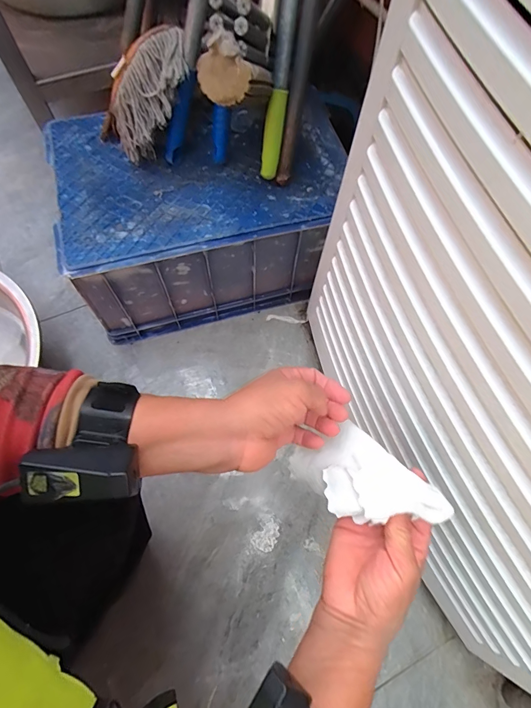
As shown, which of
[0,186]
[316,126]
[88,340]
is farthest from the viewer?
[0,186]

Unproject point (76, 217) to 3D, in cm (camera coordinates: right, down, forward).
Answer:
(-29.7, -21.3, 57.5)

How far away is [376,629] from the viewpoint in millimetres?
286

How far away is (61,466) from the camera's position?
0.755ft

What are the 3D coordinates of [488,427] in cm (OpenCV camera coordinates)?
(17.6, 5.8, 28.9)

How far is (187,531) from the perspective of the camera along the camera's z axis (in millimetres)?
613

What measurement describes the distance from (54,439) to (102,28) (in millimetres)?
985

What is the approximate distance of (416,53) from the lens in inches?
10.37

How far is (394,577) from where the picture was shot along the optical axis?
0.290m

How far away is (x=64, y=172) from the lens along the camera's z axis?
2.000ft

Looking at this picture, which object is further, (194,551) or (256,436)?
(194,551)

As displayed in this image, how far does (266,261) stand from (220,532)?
473 millimetres

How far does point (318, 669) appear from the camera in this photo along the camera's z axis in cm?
28.3

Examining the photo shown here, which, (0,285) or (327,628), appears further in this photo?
(0,285)

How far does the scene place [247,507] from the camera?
63.1cm

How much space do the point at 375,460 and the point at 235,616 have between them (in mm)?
420

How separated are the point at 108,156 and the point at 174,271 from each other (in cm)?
23.8

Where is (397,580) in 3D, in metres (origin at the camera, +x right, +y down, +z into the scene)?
(0.104, 0.178, 0.289)

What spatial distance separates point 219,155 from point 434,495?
0.614 metres

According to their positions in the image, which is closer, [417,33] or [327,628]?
[417,33]

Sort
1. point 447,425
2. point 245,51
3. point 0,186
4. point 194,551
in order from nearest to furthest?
point 447,425
point 245,51
point 194,551
point 0,186

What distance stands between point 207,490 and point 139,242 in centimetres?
42.6

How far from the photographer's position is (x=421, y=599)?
0.593m
